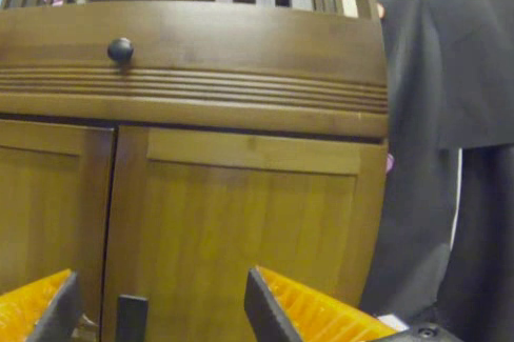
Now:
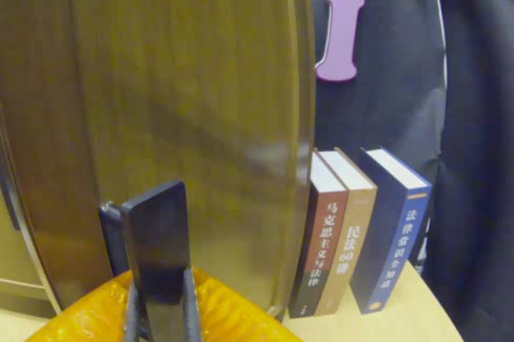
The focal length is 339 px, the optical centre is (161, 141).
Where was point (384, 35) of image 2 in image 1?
[404, 194]
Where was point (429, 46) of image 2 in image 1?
[443, 206]
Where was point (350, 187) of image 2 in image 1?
out of view
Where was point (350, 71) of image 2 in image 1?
hidden
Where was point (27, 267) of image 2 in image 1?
out of view
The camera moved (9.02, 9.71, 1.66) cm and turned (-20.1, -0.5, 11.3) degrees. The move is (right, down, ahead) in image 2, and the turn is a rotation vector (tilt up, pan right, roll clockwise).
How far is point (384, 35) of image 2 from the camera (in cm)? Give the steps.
Match in image 1: (404, 194)
Lens distortion: too large to triangulate
Depth ~ 82.3 cm
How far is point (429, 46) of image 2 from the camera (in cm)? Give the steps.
Match in image 1: (443, 206)
Lens distortion: too large to triangulate
Depth ~ 78.0 cm
